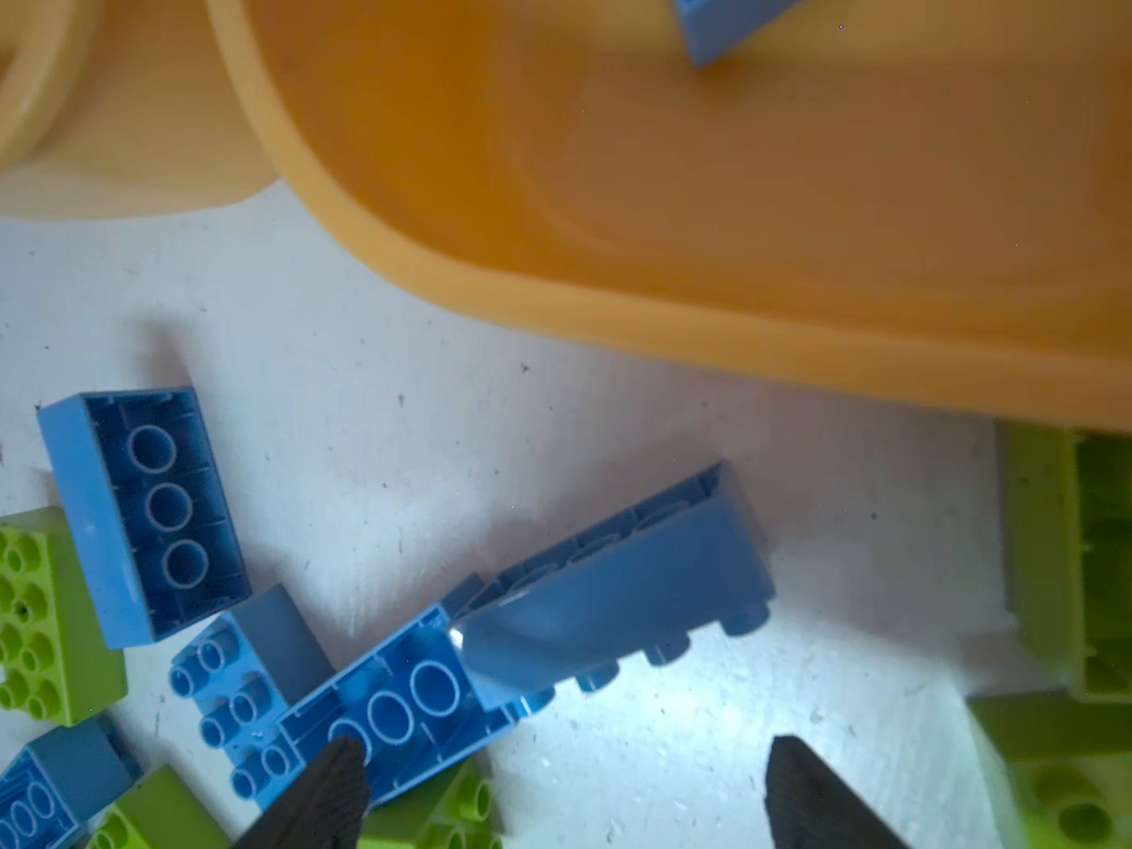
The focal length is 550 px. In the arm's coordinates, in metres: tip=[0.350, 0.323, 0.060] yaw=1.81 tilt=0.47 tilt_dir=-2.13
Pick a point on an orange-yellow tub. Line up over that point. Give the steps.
Orange-yellow tub: pixel (29, 95)
Going straight down, the gripper lands at: (585, 703)
Offset right in the picture ≈ -0.073 m
Offset up in the picture ≈ 0.101 m
Picture right, in the arm's axes = (cos(yaw), sin(yaw)) = (cos(1.81), sin(1.81)) = (-0.237, 0.972)
Picture up, in the arm's axes = (-sin(yaw), cos(yaw)) = (-0.972, -0.237)
Move = offset right · picture right + offset up · picture up = -0.073 · (-0.237, 0.972) + 0.101 · (-0.972, -0.237) = (-0.081, -0.095) m
Goal = tip + move = (0.350, 0.323) + (-0.081, -0.095) = (0.269, 0.228) m
Length of the move = √((-0.081)² + (-0.095)²) = 0.125 m
Lined up before moving (within 0.02 m)? 0.125 ≥ 0.02, so no
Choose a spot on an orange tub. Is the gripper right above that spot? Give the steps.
Orange tub: pixel (1007, 192)
Going straight down, the gripper lands at: (585, 703)
Offset right in the picture ≈ 0.071 m
Offset up in the picture ≈ 0.092 m
Picture right, in the arm's axes = (cos(yaw), sin(yaw)) = (cos(1.81), sin(1.81)) = (-0.237, 0.972)
Picture up, in the arm's axes = (-sin(yaw), cos(yaw)) = (-0.972, -0.237)
Move = offset right · picture right + offset up · picture up = 0.071 · (-0.237, 0.972) + 0.092 · (-0.972, -0.237) = (-0.106, 0.047) m
Goal = tip + move = (0.350, 0.323) + (-0.106, 0.047) = (0.244, 0.370) m
Length of the move = √((-0.106)² + 0.047²) = 0.116 m
Lined up (within 0.02 m)? 0.116 ≥ 0.02, so no
